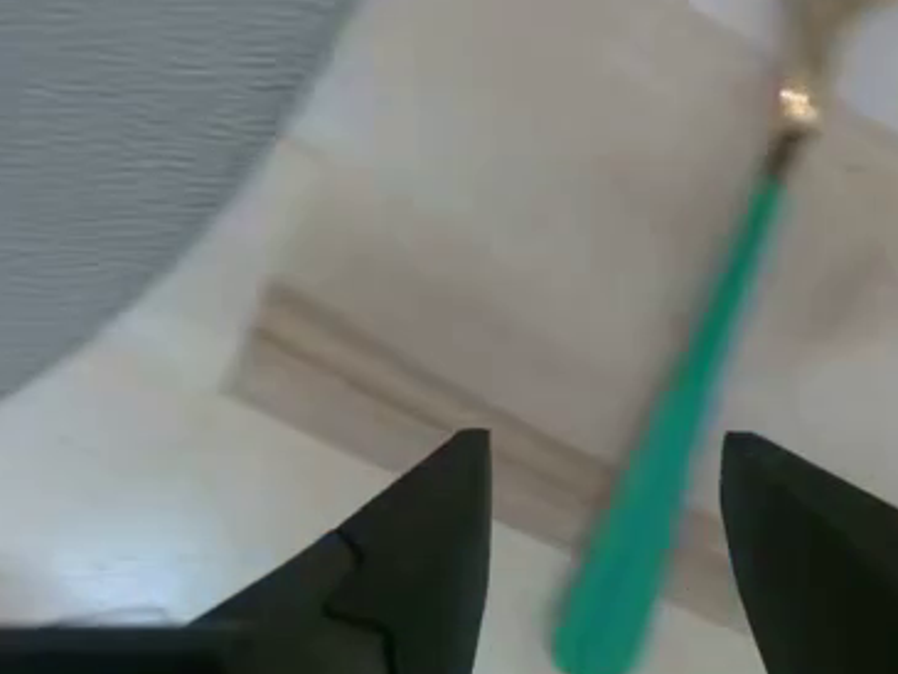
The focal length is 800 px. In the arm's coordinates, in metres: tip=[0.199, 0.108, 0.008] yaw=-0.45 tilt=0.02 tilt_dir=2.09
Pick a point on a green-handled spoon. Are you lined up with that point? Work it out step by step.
Green-handled spoon: at (692, 394)
Going straight down, the gripper lands at: (603, 401)
Offset right in the image ~ 0.015 m
Offset up in the image ~ 0.002 m
Image right, in the arm's axes = (cos(yaw), sin(yaw)) = (cos(-0.45), sin(-0.45)) = (0.900, -0.435)
Image up, in the arm's axes = (-sin(yaw), cos(yaw)) = (0.435, 0.900)
Move = offset right * image right + offset up * image up = 0.015 * (0.900, -0.435) + 0.002 * (0.435, 0.900) = (0.014, -0.005) m
Target = tip + move = (0.199, 0.108) + (0.014, -0.005) = (0.213, 0.103) m
Length of the move = sqrt(0.014**2 + (-0.005)**2) = 0.015 m
Lined up (within 0.02 m)? 0.015 < 0.02, so yes
